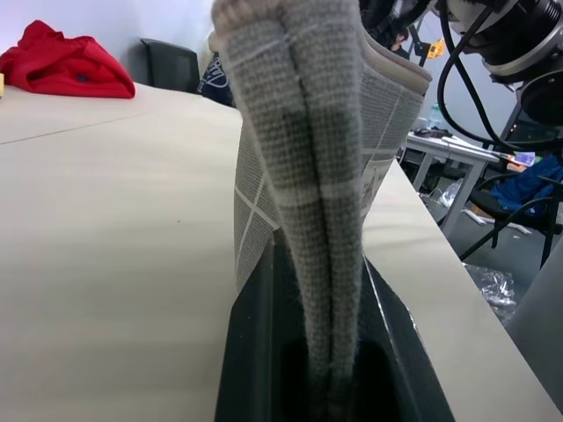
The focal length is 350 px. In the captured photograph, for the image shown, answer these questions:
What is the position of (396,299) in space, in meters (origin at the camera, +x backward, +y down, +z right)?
(-0.070, 0.018, 0.024)

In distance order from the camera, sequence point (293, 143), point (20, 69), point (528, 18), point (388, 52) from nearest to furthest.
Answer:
point (293, 143)
point (388, 52)
point (528, 18)
point (20, 69)

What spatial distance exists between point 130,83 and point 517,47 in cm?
56.6

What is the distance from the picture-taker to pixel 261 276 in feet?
0.235

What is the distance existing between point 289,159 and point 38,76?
58.7 centimetres

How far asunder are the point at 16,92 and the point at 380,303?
584 millimetres

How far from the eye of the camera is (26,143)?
12.28 inches

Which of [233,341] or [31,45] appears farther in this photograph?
[31,45]

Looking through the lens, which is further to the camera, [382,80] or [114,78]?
[114,78]

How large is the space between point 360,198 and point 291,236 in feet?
0.046

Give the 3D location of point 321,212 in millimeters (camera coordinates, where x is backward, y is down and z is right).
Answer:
(-60, 0, 7)

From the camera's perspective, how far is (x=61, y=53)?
50.8cm

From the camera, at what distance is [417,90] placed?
12.9 centimetres

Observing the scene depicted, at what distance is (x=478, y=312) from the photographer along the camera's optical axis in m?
0.246

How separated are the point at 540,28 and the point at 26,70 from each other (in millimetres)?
595

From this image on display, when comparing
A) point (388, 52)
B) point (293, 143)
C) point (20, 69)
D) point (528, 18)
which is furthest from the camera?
point (20, 69)

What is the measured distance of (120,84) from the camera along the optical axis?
0.590m

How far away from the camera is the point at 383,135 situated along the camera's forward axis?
0.130 metres

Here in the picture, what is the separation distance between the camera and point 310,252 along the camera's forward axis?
6.1cm

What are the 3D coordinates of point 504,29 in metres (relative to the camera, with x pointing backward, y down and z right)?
(-0.273, -0.145, 0.179)

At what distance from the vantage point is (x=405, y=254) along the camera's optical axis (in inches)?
11.87

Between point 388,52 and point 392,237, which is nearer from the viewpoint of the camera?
point 388,52
